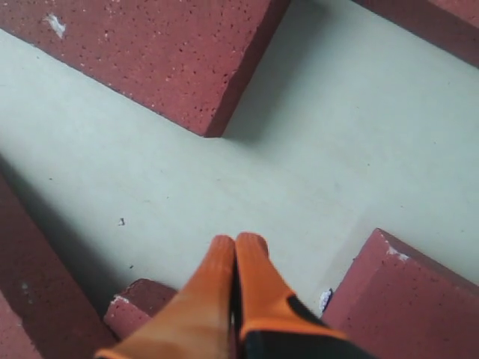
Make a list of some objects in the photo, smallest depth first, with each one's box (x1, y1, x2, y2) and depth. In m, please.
red brick: [354, 0, 479, 67], 0.204 m
red brick: [323, 230, 479, 359], 0.210 m
red brick: [0, 0, 290, 137], 0.221 m
red brick: [0, 177, 115, 359], 0.222 m
red brick: [104, 279, 237, 359], 0.242 m

